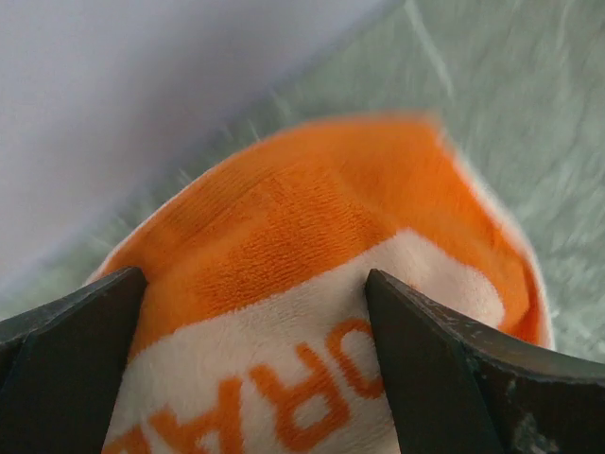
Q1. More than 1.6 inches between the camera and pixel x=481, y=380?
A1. Yes.

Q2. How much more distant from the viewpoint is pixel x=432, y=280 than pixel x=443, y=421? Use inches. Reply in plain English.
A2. Something like 2.2 inches.

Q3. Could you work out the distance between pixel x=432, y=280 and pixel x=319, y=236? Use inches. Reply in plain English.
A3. They're about 1.6 inches apart.

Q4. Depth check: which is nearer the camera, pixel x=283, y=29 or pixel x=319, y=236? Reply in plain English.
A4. Pixel x=319, y=236, I think.

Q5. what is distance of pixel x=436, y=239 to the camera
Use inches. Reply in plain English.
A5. Somewhere near 5.8 inches.

